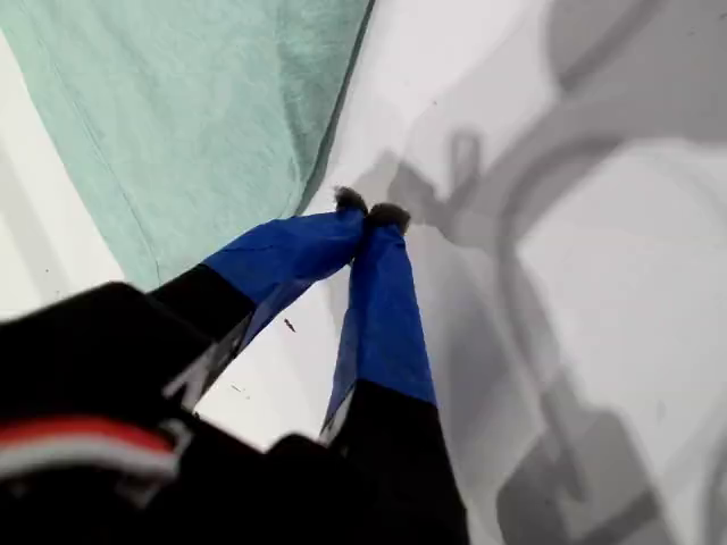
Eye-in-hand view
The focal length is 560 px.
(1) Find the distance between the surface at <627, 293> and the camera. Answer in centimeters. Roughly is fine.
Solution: About 14 cm.
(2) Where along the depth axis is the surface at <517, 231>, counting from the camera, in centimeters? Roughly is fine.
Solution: About 15 cm.
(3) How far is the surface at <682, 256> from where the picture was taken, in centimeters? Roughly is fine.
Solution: About 13 cm.
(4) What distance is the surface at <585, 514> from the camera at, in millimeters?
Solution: About 168 mm.
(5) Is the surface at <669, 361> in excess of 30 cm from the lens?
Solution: No.
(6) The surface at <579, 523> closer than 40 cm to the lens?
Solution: Yes.
